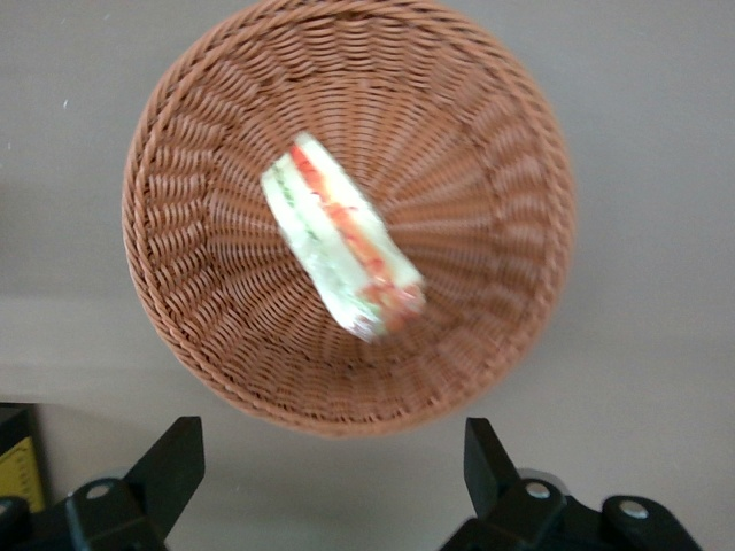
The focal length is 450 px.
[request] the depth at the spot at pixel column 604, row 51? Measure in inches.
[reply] 12.2in.
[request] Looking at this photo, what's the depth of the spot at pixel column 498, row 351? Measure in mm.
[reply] 306mm.
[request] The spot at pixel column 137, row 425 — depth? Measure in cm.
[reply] 38.9cm.
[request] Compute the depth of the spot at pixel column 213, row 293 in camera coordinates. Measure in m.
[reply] 0.343m.
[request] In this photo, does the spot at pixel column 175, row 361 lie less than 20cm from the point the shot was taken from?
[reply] No.
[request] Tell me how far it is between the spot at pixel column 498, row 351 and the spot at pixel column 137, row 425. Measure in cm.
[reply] 31.4cm.
